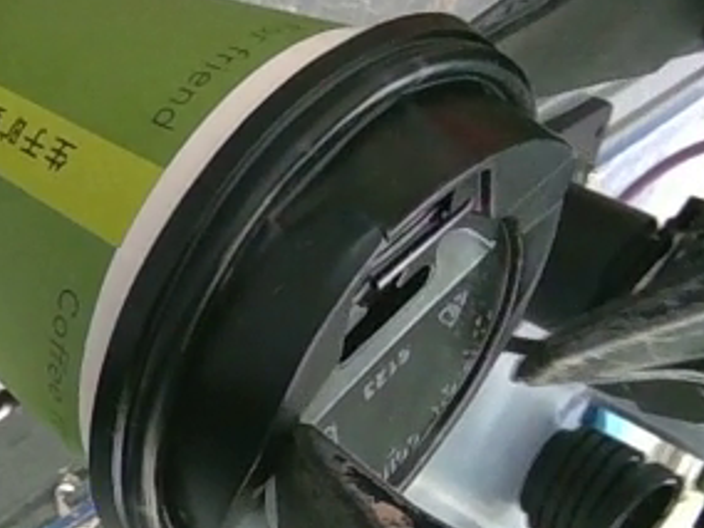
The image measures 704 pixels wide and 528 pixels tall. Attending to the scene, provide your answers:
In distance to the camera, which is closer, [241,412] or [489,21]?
[241,412]

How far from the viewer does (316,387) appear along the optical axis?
141 mm

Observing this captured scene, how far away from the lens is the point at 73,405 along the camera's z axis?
14.0 centimetres

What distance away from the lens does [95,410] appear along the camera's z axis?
0.442 ft

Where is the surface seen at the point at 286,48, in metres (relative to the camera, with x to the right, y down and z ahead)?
(-0.009, -0.029, 0.147)

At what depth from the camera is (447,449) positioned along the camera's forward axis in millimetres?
648

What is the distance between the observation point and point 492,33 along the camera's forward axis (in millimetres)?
204

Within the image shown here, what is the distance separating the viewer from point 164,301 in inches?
5.17

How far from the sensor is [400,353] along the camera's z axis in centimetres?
16.4

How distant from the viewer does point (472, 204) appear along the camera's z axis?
0.151 meters

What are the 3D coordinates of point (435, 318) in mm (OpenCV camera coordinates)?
(11, 8, 168)

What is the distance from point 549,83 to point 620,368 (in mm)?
63

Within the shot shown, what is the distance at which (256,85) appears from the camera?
14.2 centimetres

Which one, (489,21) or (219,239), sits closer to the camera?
(219,239)

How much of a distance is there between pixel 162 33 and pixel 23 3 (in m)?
0.029

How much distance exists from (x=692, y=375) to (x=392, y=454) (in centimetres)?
5.6

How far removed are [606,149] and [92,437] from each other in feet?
1.738

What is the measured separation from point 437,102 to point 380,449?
0.202 ft

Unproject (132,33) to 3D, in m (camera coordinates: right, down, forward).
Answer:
(-0.033, -0.034, 0.157)

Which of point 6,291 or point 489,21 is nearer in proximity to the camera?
point 6,291

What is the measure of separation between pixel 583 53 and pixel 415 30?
79 mm
